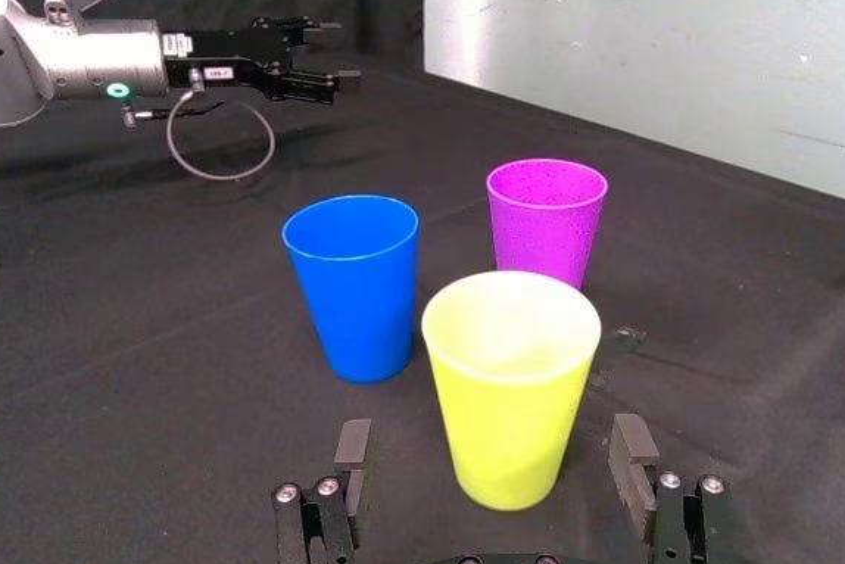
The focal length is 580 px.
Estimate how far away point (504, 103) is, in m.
0.693
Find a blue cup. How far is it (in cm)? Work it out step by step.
Location: (351, 245)
Opposite edges: (339, 197), (402, 369)
Apparent size = √((402 - 339)² + (369 - 197)²) = 183 px
Actual size ≈ 9.4 cm
Depth = focal length · actual size / apparent size = 580 · 9.4 / 183 = 29.8 cm
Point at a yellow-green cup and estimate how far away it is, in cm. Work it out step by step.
Location: (511, 335)
Opposite edges: (462, 486), (528, 272)
Apparent size = √((528 - 462)² + (486 - 272)²) = 224 px
Actual size ≈ 9.2 cm
Depth = focal length · actual size / apparent size = 580 · 9.2 / 224 = 23.8 cm
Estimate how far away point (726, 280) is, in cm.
37.2
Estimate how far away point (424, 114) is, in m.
0.667
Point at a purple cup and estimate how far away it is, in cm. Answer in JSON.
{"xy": [554, 193], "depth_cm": 34.5}
